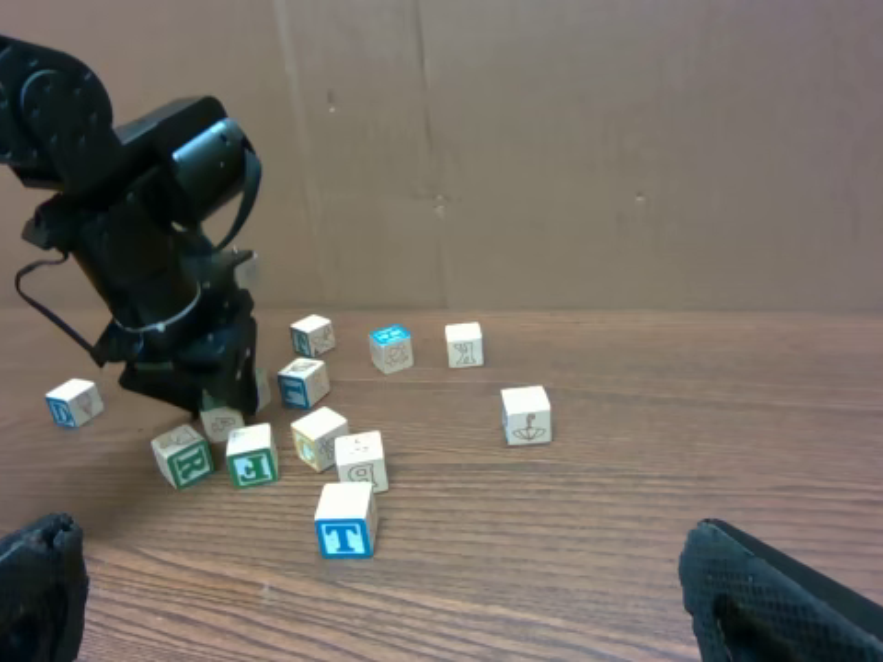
Query: The pale cube at (523, 401) is to the right of the end effector, true?
Result: Yes
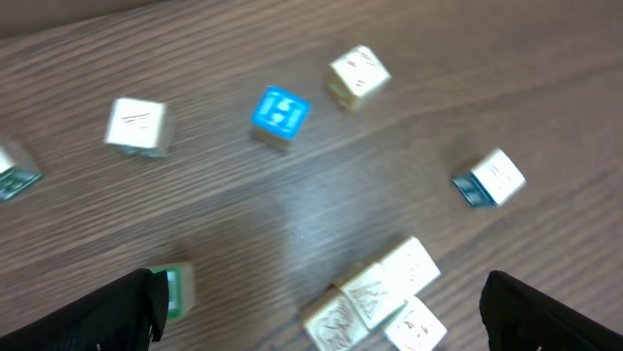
Query: The white-and-blue cube at (282, 110) is to the right of the end effector, true?
Result: No
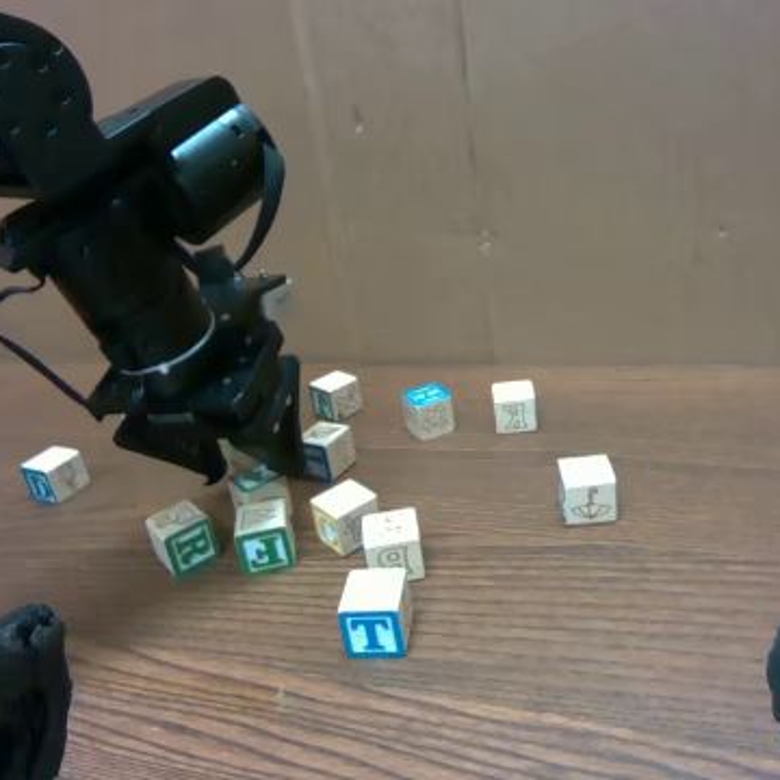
Query: The pale cube at (583, 473) is to the right of the end effector, true?
Result: Yes
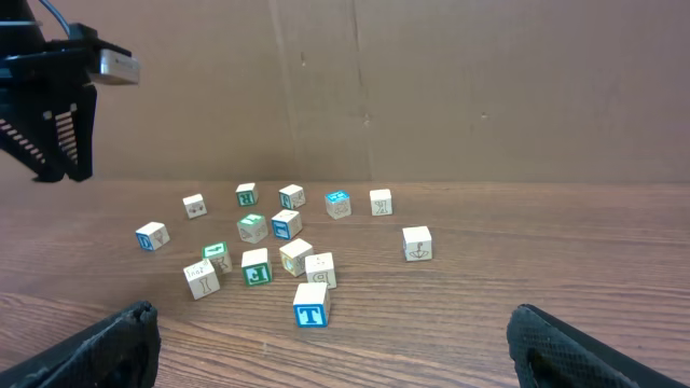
Query: The pale cube at (199, 273) is to the right of the end effector, true?
Result: No
